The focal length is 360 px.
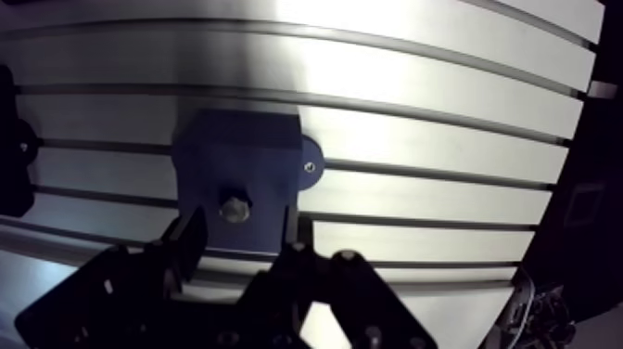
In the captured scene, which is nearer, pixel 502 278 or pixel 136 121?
pixel 136 121

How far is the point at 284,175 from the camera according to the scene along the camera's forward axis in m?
0.20

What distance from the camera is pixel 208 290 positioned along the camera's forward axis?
322 mm

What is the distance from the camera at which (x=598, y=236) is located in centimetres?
163.3

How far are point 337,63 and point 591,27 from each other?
24.7 cm

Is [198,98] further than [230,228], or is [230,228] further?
[198,98]

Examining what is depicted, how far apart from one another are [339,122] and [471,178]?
13.5 centimetres

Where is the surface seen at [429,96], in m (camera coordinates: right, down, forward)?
(0.094, -0.068, 0.256)

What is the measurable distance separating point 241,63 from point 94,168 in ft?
0.53

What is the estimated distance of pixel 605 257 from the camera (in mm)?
1718

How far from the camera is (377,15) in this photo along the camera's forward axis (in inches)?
8.94

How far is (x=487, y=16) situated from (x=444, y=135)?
10.4cm

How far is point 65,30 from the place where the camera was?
0.22 metres

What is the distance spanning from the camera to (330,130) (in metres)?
0.27

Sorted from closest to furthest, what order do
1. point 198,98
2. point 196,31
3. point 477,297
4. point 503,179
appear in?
point 196,31
point 198,98
point 503,179
point 477,297

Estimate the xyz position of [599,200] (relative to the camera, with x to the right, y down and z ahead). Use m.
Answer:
(1.650, 0.090, 1.509)

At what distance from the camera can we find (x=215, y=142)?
0.644 ft
